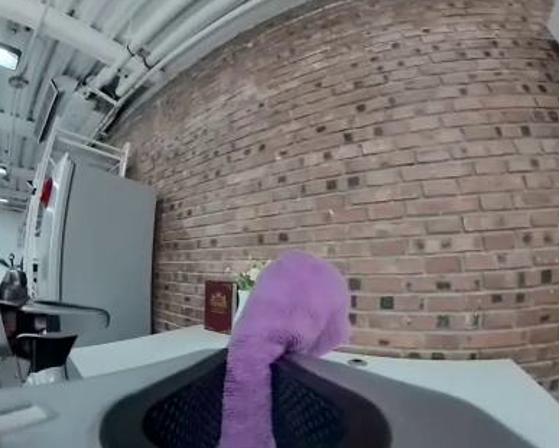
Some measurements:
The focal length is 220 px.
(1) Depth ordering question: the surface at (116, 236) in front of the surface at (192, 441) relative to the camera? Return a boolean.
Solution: False
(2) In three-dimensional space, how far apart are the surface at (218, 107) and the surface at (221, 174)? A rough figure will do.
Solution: About 442 mm.
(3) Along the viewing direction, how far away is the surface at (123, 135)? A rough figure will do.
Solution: About 1794 mm.
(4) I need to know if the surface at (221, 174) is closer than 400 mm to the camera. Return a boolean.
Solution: False
